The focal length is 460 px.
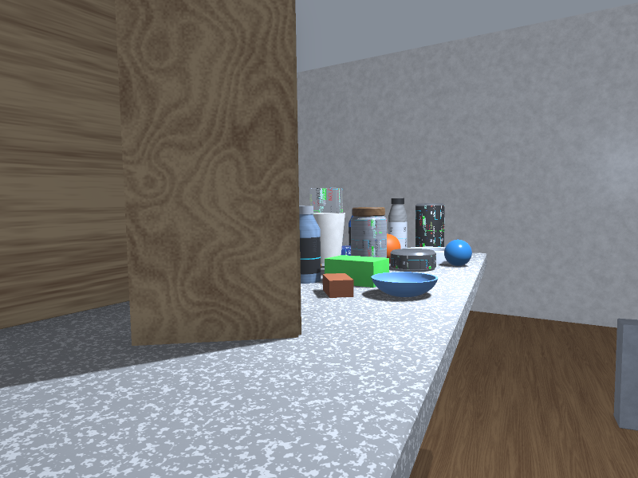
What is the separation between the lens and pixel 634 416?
2.08 m

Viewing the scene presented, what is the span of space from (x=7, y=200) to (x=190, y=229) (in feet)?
0.72

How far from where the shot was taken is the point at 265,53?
426 millimetres

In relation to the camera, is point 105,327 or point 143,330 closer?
point 143,330

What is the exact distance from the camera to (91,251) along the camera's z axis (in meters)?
0.57

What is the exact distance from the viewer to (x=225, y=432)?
267 millimetres

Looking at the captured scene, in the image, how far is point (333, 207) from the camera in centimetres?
105.3

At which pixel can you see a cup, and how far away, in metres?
(330,233), 0.934 metres

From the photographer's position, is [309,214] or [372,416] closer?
[372,416]

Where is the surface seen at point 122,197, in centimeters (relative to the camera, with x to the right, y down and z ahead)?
(-25.7, -5.4, 60.7)

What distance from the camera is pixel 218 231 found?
433mm

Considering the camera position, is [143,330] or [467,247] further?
[467,247]

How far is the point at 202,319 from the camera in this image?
43.8cm

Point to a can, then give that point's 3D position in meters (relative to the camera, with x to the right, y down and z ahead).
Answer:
(413, 260), at (0.171, 0.038, 0.841)

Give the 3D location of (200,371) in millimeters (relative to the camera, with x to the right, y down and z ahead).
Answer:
(-93, 104, 363)

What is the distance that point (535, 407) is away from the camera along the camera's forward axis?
91.80 inches

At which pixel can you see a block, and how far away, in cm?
(357, 268), 71.2 cm

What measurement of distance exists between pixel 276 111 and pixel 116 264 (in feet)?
1.05

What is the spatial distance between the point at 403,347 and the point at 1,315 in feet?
1.36

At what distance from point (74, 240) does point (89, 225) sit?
0.089 feet
